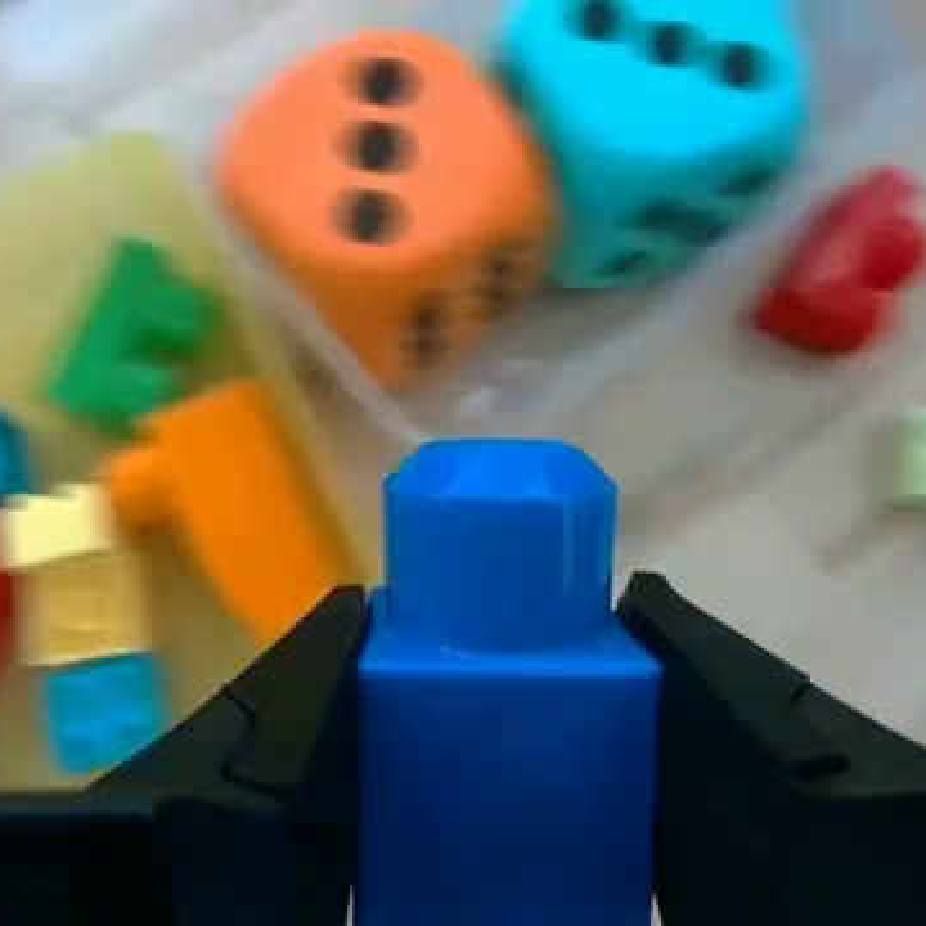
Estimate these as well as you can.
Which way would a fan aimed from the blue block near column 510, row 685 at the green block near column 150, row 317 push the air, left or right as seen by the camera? left
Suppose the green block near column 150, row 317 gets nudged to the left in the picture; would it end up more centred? no
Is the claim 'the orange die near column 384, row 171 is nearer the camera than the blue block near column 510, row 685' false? yes
